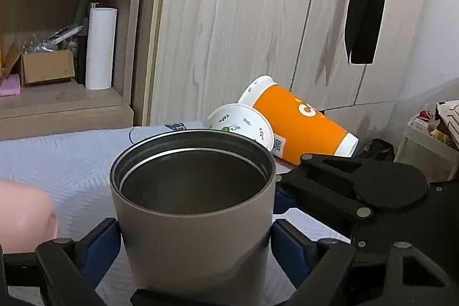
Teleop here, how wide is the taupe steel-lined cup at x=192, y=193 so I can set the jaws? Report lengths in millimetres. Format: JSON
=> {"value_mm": 61}
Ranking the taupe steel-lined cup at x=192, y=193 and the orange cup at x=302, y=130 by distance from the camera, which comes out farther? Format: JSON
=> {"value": "orange cup"}
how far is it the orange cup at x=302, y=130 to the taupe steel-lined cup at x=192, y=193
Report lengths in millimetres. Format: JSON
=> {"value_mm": 211}
